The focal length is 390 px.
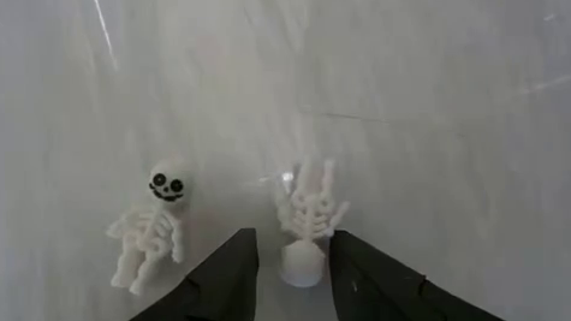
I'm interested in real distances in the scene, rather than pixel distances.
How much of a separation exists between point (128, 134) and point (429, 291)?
0.08 metres

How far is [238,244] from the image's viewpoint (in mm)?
92

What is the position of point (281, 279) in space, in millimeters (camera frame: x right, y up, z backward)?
(-1, -32, -104)

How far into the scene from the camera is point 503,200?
11.6 cm

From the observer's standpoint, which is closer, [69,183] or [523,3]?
[69,183]

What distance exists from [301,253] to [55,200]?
6.8 centimetres

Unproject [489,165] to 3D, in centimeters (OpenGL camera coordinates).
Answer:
(5.9, -0.2, -11.7)

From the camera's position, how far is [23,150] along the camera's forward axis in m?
0.10

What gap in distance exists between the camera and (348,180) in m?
0.11

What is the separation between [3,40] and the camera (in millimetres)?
107

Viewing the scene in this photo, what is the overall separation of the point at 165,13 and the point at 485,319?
10.9 cm

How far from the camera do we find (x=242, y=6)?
11.8 cm

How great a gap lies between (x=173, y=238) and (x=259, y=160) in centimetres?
3.1

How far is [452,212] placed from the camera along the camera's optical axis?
0.371 ft

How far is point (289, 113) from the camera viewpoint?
0.11 m

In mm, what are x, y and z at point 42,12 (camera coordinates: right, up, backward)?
(-71, 43, -110)

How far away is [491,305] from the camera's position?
0.359 ft

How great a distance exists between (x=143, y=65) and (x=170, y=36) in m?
0.01

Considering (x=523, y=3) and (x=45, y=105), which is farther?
(x=523, y=3)

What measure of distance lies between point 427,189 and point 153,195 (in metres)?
0.08

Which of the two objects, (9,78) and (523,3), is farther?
(523,3)
